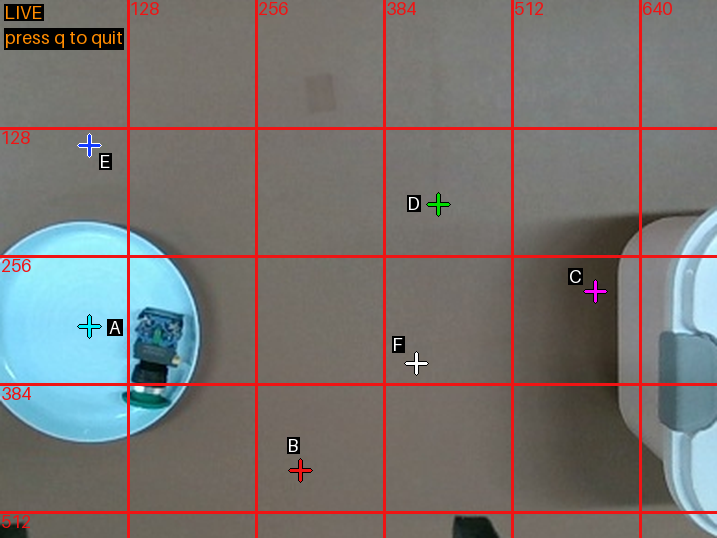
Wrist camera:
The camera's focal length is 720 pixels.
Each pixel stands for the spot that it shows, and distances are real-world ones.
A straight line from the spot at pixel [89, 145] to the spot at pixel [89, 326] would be 6.0 inches long.
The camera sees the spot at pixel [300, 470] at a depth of 24.5 inches.
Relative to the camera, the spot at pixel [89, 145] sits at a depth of 22.5 inches.
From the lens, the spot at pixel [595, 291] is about 24.8 inches away.
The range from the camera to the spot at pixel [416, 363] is 24.4 inches.
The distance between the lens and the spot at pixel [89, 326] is 23.0 inches.
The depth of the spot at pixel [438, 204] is 23.9 inches.
